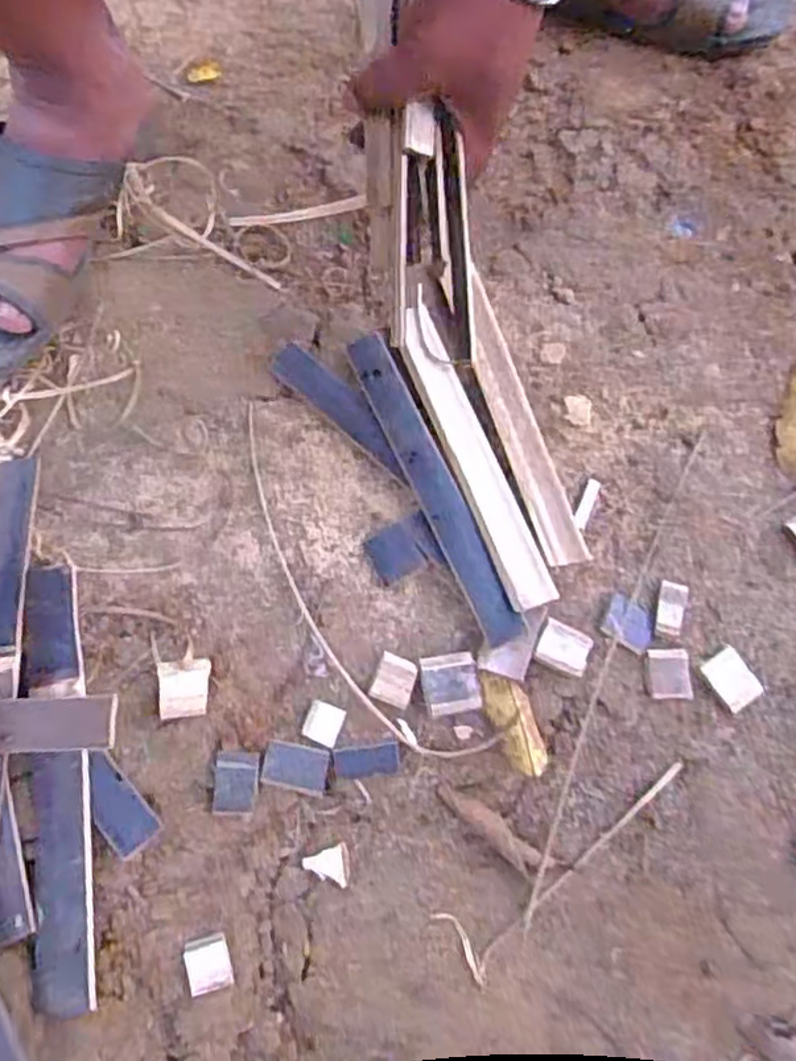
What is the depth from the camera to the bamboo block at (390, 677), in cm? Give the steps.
Edge pixels: (404, 657), (385, 705)
Real span parallel to the image plane: about 3.0 cm
Span in the image = sqrt((404 - 385)^2 + (705 - 657)^2) = 52 px
Focal length: about 800 px
Depth = focal length * real span / span in the image = 800 * 3.0 / 52 = 46.2 cm
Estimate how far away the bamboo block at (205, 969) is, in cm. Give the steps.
Edge pixels: (201, 937), (214, 993)
Real span parallel to the image plane: about 2.9 cm
Span in the image = sqrt((214 - 201)^2 + (993 - 937)^2) = 57 px
Depth = focal length * real span / span in the image = 800 * 2.9 / 57 = 40.7 cm
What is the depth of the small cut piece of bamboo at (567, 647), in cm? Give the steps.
Edge pixels: (538, 636), (589, 660)
Real span parallel to the image plane: about 3.2 cm
Span in the image = sqrt((589 - 538)^2 + (660 - 636)^2) = 56 px
Depth = focal length * real span / span in the image = 800 * 3.2 / 56 = 45.7 cm
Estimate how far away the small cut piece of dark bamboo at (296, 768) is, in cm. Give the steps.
Edge pixels: (262, 760), (329, 775)
Real span parallel to the image plane: about 3.8 cm
Span in the image = sqrt((329 - 262)^2 + (775 - 760)^2) = 69 px
Depth = focal length * real span / span in the image = 800 * 3.8 / 69 = 44.1 cm
